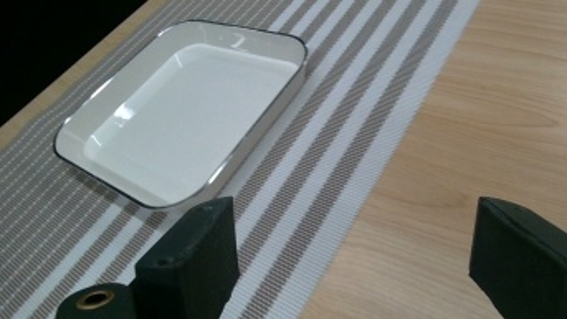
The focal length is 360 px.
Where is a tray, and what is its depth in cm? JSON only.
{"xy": [166, 128], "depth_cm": 25.7}
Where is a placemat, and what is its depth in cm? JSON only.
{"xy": [66, 235], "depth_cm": 22.5}
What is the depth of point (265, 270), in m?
0.18
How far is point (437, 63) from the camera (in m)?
0.23
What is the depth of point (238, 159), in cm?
21.4
